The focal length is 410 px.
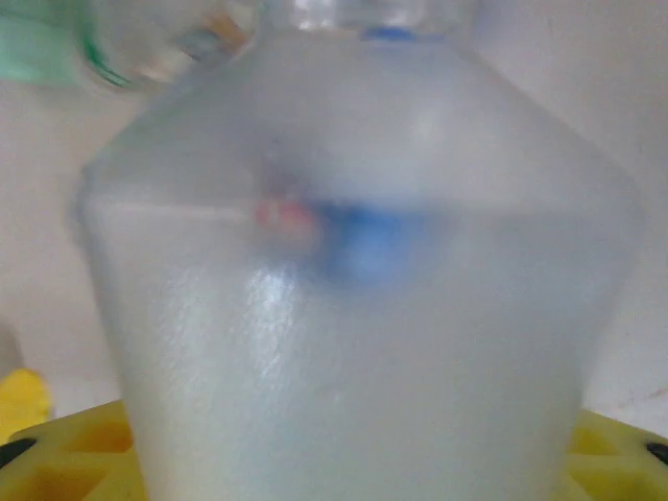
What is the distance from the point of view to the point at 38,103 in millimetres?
348

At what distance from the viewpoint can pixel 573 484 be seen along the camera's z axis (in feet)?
0.186

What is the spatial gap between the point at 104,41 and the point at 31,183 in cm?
27.9

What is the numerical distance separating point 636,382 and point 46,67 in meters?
0.350

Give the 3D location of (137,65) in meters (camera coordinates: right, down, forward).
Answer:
(-0.085, -0.081, 0.177)

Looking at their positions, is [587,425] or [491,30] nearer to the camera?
[587,425]

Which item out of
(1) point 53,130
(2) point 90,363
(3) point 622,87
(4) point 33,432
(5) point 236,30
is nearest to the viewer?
(4) point 33,432

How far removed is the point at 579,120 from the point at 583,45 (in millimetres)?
21

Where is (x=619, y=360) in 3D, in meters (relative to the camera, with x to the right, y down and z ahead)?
(0.092, 0.035, 0.130)

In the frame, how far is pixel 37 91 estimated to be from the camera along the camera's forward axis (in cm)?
34.4

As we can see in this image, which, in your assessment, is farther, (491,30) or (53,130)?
(53,130)

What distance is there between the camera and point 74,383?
0.433 m

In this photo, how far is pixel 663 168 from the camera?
115mm

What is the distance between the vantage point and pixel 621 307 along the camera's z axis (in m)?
0.127

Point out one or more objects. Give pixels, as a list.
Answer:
- clear bottle (355,292)

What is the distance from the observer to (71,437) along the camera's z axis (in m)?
0.064

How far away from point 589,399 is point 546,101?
0.100 m

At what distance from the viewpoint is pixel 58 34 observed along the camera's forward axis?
25.2cm
